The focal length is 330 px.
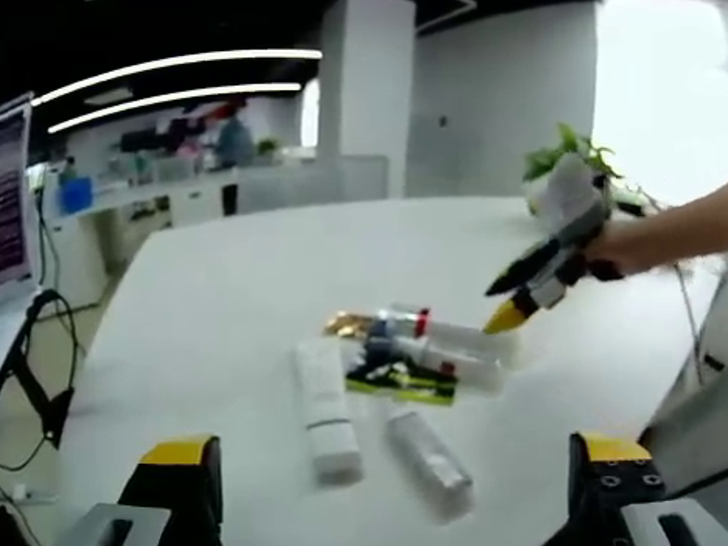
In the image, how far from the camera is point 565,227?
0.269 metres

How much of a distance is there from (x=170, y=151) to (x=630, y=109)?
17.973 feet

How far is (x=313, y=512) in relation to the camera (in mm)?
199

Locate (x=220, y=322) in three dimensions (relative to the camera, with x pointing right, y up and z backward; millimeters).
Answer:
(-215, -70, -454)

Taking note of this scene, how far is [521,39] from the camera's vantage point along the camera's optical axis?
2146 millimetres

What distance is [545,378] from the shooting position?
13.20 inches

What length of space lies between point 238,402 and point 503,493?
269 mm

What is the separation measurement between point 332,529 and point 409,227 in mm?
828

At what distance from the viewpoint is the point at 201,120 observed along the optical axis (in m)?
4.178

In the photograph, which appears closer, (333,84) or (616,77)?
(616,77)

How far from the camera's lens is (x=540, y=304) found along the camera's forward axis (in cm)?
29.7

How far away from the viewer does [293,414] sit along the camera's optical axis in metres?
0.297

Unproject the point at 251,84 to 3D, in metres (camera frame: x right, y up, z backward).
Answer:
(-2.013, 3.317, -4.882)

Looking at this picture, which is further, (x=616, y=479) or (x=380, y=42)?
(x=380, y=42)

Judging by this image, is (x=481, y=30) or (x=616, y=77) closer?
(x=616, y=77)

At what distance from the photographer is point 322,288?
56.0cm

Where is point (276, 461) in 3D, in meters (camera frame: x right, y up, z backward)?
(-0.079, -0.160, -0.244)

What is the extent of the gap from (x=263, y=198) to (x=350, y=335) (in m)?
1.010

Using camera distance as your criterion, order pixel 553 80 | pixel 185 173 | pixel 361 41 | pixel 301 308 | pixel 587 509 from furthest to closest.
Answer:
pixel 185 173 → pixel 361 41 → pixel 553 80 → pixel 301 308 → pixel 587 509

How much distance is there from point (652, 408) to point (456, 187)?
3228 millimetres

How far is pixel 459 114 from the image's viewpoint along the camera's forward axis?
9.761 ft

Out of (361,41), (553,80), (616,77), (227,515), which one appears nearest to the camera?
(227,515)

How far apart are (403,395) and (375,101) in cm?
283.1
